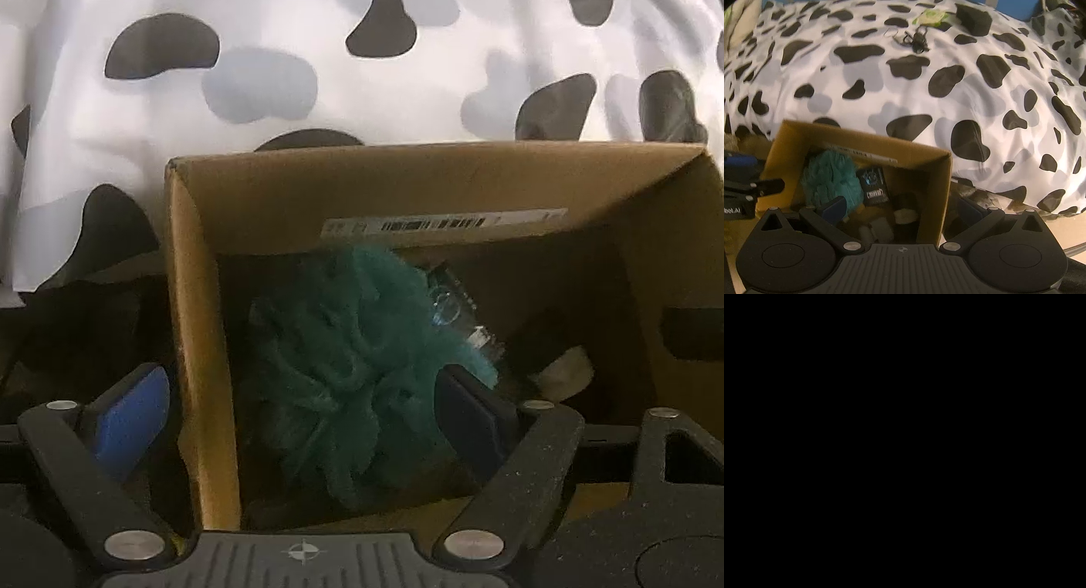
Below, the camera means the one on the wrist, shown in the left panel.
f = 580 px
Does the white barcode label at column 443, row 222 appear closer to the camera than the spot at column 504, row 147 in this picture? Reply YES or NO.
NO

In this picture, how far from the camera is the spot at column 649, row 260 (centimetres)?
29.8 cm

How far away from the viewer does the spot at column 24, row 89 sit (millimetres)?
198 mm

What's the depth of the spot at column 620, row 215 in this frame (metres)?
0.307 m

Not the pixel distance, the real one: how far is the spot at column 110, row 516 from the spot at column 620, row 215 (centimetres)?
31.1 cm

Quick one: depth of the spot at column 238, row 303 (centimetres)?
26.7 cm

